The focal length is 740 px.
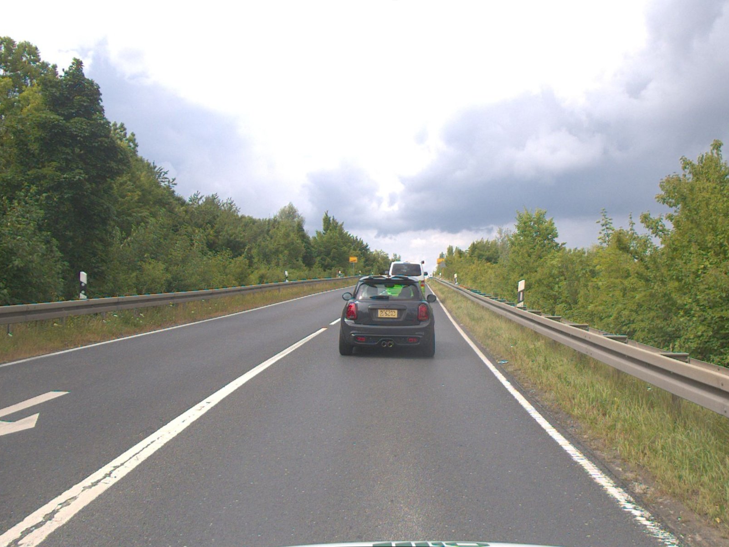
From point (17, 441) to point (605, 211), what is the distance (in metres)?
16.2

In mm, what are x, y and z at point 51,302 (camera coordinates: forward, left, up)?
(17504, 7312, -647)

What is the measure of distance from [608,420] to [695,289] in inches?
162

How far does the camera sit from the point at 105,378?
402 inches

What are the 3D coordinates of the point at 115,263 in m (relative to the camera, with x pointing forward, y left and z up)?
(22.52, 7.49, 0.29)

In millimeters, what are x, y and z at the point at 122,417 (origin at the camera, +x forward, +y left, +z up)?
(7495, 2423, -1378)

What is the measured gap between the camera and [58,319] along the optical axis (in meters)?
15.0

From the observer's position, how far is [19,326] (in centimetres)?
1484

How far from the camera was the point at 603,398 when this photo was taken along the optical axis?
830 centimetres

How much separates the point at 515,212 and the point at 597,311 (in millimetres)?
18176

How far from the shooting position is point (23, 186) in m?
20.6

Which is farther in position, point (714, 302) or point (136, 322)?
point (136, 322)

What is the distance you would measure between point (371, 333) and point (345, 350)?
64 cm

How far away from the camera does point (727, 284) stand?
8705 mm

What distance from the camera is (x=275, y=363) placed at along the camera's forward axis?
1203 cm

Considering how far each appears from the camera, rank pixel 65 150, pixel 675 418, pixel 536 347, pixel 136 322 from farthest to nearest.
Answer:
pixel 65 150
pixel 136 322
pixel 536 347
pixel 675 418

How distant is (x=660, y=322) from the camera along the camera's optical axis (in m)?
10.9

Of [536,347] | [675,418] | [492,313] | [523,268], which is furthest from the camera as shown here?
[523,268]

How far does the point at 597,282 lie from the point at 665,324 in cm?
646

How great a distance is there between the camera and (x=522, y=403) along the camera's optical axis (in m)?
8.68

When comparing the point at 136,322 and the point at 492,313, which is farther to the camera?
the point at 492,313

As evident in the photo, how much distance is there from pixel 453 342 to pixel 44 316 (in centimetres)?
831

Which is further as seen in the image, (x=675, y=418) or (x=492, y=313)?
(x=492, y=313)
